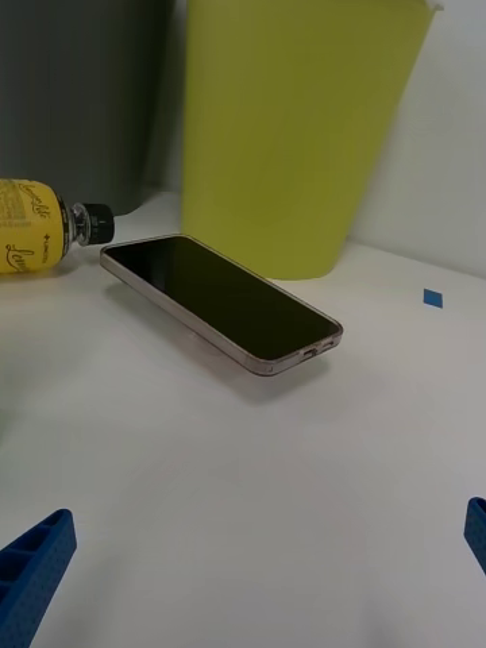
Operator: Estimate the distance between the camera and the spot at (238, 388). (in centimetres) Number only.
Robot: 32.3
Operator: Relative to the camera, is the spot at (471, 639) nearer than the spot at (401, 147)? True or false?
Robot: true
Operator: how far away is the spot at (68, 501) from the spot at (41, 593)
(in centimetres) Number only.
Robot: 11.3
Operator: What's the distance to the spot at (207, 254) from the camera position (centimetres)? Number only.
Robot: 39.9
Operator: how far the spot at (207, 254) from the spot at (401, 147)
(in centimetres) Number only.
Robot: 28.6
Operator: What's the range from the camera to the spot at (68, 501) (centimetres)? Number only.
Robot: 22.7
Operator: Tell me the distance from the viewpoint to the spot at (41, 593). (in centimetres) Number only.
Robot: 11.9
